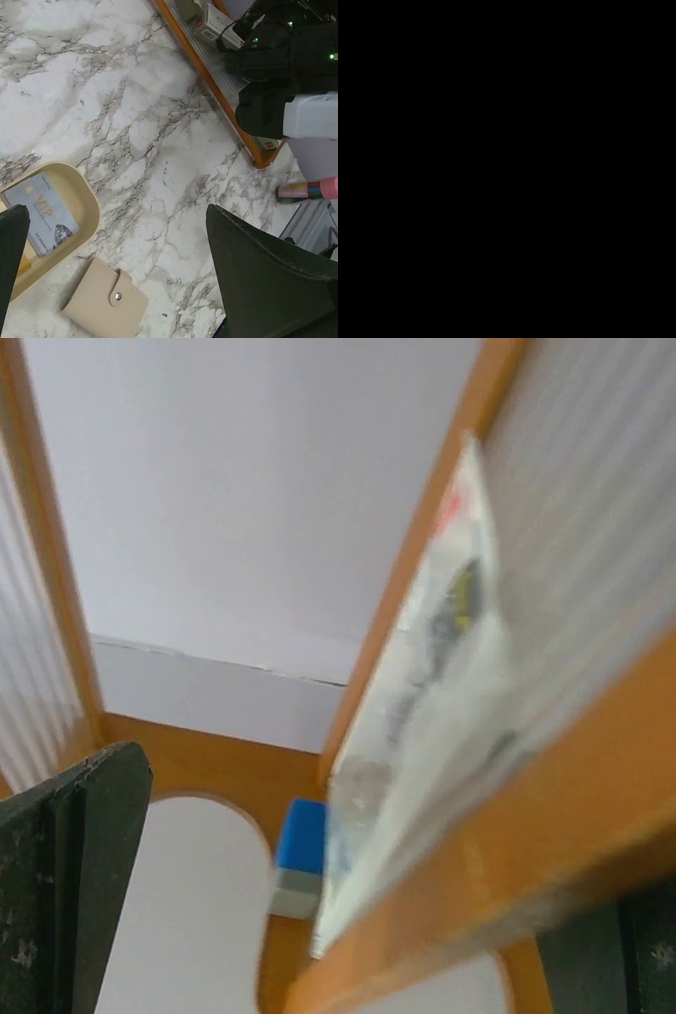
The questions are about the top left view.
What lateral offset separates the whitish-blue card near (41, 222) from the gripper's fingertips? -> Left: 3.8 in
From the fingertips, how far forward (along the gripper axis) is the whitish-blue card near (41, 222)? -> 4.1 in
